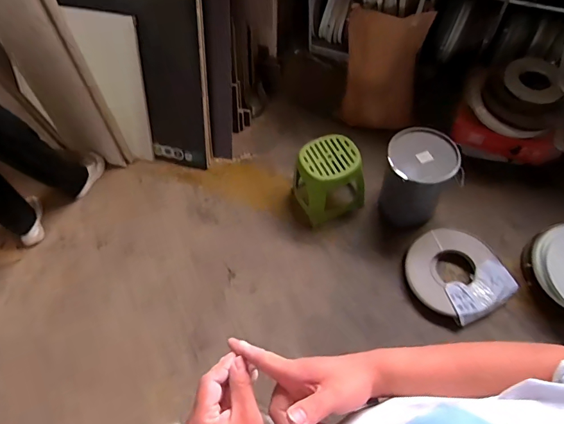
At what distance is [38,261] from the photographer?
6.024 ft

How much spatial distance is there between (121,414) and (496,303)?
1.492 meters

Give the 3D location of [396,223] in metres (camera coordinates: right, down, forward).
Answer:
(0.558, 0.054, 1.833)

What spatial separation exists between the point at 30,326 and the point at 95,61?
3.859ft

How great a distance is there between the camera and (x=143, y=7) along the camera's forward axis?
1.612 m

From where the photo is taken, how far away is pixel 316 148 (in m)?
1.681

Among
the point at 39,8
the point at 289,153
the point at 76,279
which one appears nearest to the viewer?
the point at 39,8

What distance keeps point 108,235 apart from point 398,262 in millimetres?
1366

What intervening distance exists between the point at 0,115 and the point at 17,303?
2.619 ft

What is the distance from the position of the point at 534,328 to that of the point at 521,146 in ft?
2.618

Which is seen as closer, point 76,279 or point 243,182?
point 76,279

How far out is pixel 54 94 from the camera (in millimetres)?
1800

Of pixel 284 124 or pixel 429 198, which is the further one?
pixel 284 124

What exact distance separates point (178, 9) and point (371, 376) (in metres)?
1.650

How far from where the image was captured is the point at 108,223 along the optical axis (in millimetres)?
1936

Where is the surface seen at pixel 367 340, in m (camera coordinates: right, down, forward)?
(0.355, 0.518, 1.570)

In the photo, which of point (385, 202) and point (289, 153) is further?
point (289, 153)

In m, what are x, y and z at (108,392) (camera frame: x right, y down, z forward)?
(-0.640, 0.666, 1.501)

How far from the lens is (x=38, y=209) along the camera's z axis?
1.962 meters

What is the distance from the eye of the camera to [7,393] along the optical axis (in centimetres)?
159.0

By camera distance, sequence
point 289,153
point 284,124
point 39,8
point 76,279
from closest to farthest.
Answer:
point 39,8 → point 76,279 → point 289,153 → point 284,124

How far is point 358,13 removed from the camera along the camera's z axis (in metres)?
1.751

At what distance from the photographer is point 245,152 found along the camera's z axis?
2.065 meters
